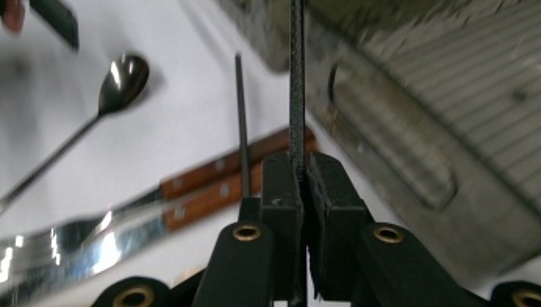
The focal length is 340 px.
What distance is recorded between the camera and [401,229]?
0.072m

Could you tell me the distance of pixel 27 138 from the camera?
0.767 ft

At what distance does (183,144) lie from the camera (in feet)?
0.732

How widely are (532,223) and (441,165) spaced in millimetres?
35

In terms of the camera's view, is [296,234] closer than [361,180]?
Yes

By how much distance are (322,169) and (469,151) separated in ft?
0.207

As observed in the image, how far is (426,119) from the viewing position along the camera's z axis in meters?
0.131

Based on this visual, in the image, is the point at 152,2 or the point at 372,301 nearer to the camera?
the point at 372,301

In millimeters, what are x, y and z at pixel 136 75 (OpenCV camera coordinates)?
(-95, -55, 240)

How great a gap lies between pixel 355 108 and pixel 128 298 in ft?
0.466

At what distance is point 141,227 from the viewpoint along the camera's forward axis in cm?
18.5

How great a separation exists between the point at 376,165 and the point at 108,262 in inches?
5.90

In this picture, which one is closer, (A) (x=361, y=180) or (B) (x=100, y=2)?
(A) (x=361, y=180)

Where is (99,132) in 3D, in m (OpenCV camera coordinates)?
(-0.119, -0.015, 0.233)

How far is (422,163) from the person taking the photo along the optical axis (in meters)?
0.145

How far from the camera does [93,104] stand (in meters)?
0.250

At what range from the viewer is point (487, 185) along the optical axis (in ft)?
0.390

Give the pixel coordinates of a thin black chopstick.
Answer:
[296, 60]
